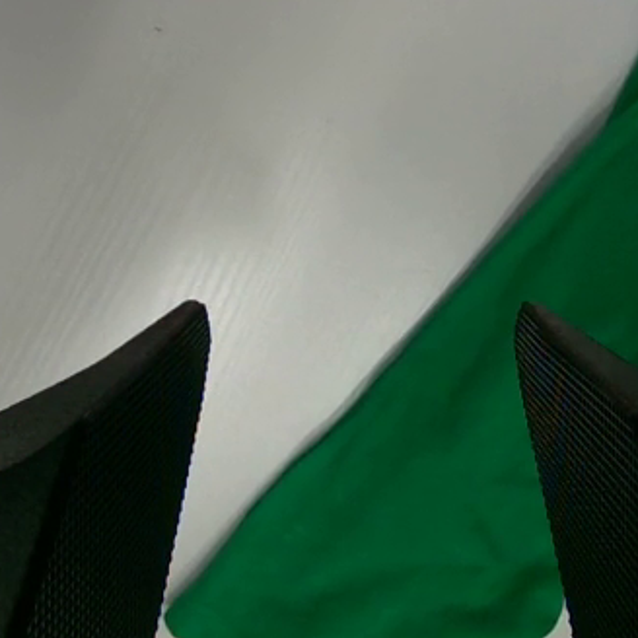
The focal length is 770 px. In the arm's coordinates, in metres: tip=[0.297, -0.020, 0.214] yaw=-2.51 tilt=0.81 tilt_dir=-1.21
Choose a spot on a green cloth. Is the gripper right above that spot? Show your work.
Green cloth: pixel (389, 568)
Where the gripper would land: (244, 223)
Error right in the image ≈ 0.068 m
Error up in the image ≈ -0.173 m
Image right, in the arm's axes = (cos(yaw), sin(yaw)) = (cos(-2.51), sin(-2.51)) = (-0.807, -0.590)
Image up, in the arm's axes = (-sin(yaw), cos(yaw)) = (0.590, -0.807)
Move = error right · image right + error up · image up = 0.068 · (-0.807, -0.590) + (-0.173) · (0.590, -0.807) = (-0.157, 0.099) m
Target = tip + move = (0.297, -0.020) + (-0.157, 0.099) = (0.140, 0.079) m
Length of the move = √((-0.157)² + 0.099²) = 0.186 m
Lined up (within 0.02 m)? 0.186 ≥ 0.02, so no
